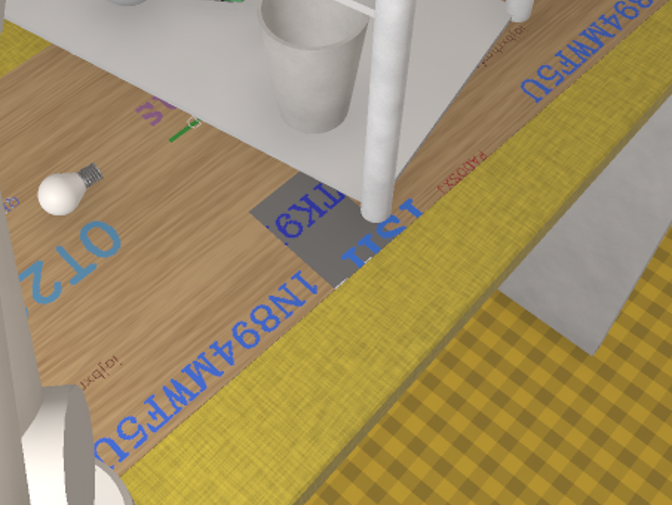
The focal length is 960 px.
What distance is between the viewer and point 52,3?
0.742 meters

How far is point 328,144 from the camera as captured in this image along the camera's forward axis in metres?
0.676

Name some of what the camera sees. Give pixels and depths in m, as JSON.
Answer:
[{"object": "bulb", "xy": [67, 189], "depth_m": 0.629}, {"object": "cup", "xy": [306, 70], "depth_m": 0.610}]

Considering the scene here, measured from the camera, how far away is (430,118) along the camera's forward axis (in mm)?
689

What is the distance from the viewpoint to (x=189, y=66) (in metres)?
0.711

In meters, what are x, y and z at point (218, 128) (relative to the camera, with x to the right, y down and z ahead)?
(-0.085, -0.089, 0.688)

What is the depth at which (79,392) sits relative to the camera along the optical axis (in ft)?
1.415

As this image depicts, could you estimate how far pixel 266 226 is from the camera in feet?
2.124

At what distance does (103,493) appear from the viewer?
0.518m

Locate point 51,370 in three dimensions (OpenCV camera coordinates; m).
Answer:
(-0.177, 0.074, 0.591)

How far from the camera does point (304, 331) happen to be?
60.9 cm
